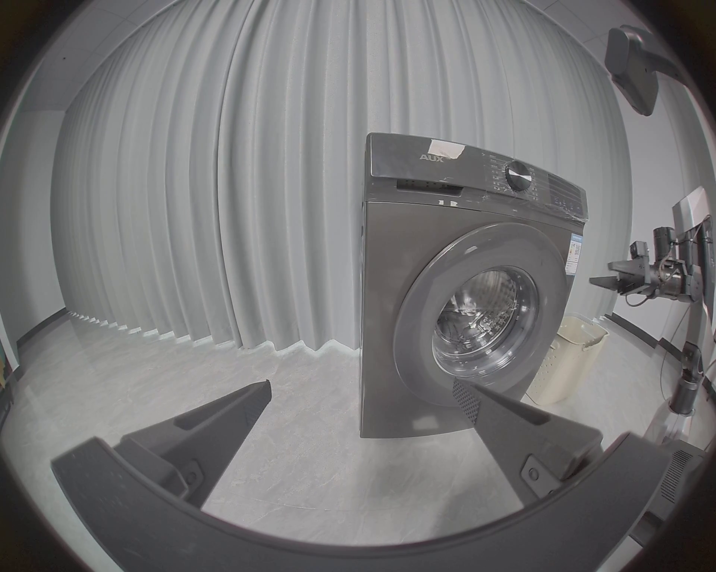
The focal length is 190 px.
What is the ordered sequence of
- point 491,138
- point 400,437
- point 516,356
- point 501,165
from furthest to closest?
1. point 491,138
2. point 400,437
3. point 516,356
4. point 501,165

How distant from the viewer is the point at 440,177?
0.942 ft

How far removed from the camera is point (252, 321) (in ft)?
3.19

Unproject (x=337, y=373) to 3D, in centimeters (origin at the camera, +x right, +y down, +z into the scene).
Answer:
(-9.3, 42.1, 87.6)

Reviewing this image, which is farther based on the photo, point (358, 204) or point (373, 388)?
point (358, 204)

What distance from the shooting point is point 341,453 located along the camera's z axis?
0.51m

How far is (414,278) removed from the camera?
36.4 cm

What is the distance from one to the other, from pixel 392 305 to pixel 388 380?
20.6cm

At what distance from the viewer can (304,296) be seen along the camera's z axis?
935mm

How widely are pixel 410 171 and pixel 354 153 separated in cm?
56.8

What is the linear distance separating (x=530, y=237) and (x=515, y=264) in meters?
0.07

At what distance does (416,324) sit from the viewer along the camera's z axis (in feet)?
1.17

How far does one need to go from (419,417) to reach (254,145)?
120.9 centimetres

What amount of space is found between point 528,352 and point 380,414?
47.3 centimetres

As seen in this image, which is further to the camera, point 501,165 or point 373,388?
point 373,388

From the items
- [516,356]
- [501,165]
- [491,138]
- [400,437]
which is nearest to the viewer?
[501,165]

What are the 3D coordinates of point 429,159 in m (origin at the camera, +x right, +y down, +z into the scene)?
(0.124, -0.215, 0.282)

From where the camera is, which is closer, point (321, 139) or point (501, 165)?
point (501, 165)

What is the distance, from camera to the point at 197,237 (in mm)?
786

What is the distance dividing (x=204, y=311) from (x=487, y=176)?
136.7 cm

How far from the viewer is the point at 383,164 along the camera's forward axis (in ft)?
0.94

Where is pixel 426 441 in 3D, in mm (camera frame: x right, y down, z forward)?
(240, 542, 538)

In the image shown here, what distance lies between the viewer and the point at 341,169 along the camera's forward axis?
0.75 meters
